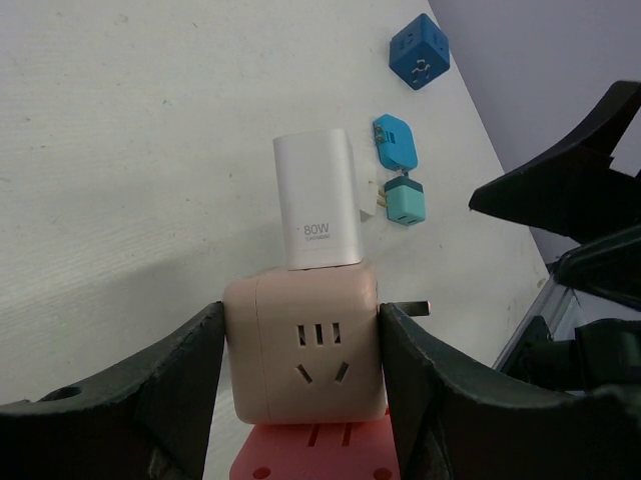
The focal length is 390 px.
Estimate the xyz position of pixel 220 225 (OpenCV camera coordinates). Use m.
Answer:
(-0.078, -0.013, 0.288)

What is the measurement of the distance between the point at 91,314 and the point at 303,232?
0.478 feet

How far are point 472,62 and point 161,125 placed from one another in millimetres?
650

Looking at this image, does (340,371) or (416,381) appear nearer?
(416,381)

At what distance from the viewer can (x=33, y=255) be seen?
20.7 cm

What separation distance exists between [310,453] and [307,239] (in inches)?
3.00

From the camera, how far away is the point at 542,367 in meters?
0.492

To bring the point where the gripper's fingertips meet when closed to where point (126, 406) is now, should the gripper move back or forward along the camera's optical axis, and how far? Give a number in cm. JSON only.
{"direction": "back", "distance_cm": 7.8}

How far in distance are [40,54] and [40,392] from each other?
19.9cm

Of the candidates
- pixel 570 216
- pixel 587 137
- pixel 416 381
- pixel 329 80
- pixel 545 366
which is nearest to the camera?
pixel 416 381

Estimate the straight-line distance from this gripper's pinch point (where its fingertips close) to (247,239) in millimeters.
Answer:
163

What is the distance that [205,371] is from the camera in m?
0.117

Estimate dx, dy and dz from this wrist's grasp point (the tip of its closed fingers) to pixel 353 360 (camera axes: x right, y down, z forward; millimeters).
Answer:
(17, 16, -14)

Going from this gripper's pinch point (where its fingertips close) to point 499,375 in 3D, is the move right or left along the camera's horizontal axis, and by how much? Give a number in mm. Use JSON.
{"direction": "right", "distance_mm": 44}

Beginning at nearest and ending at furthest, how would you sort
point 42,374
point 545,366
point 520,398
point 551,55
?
point 520,398
point 42,374
point 545,366
point 551,55

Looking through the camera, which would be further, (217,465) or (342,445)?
(217,465)

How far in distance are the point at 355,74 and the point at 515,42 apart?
394mm

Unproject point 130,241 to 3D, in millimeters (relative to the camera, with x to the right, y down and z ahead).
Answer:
(-122, -1, 242)

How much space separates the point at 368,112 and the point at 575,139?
262 millimetres

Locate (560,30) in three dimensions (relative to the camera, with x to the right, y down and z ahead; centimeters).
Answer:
(38.3, -34.9, 63.3)

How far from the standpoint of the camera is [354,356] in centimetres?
13.4

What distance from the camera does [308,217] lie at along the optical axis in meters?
0.152

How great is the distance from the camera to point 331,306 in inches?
5.31

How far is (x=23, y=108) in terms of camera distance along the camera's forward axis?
0.223 metres

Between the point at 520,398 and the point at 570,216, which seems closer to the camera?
the point at 520,398

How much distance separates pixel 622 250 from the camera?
157mm

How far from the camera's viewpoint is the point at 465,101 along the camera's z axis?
2.211 ft
